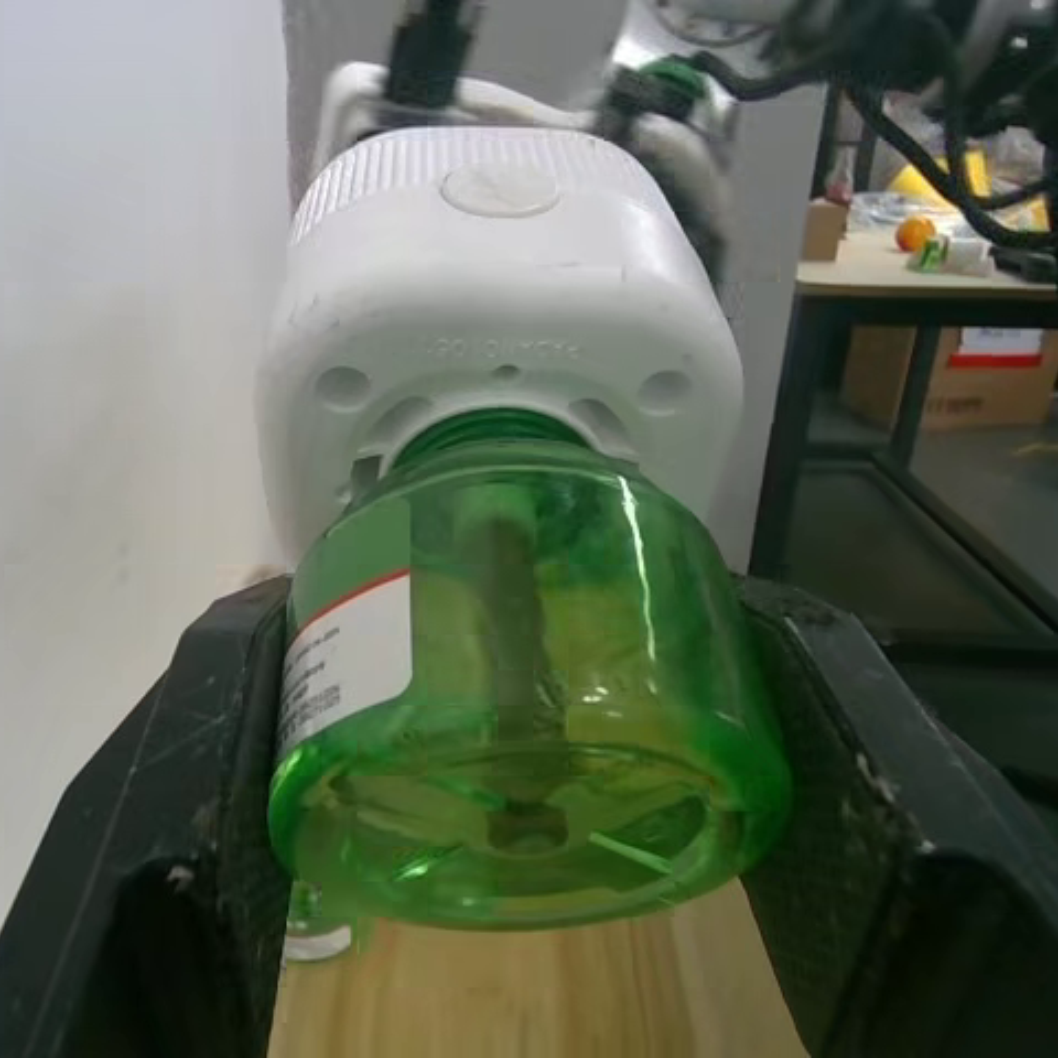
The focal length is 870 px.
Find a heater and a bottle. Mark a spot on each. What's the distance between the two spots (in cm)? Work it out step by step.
Heater: pixel (494, 287), depth ≈ 8.7 cm
Bottle: pixel (527, 684), depth ≈ 6.4 cm
Difference across the image ≈ 3.6 cm
Depth difference = 8.7 − 6.4 = 2.3 cm
Distance = √(difference across the image² + depth difference²) = √(3.6² + 2.3²) = 4.3 cm
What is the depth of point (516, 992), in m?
0.316
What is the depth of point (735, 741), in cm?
6.6
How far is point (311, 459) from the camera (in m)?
0.098
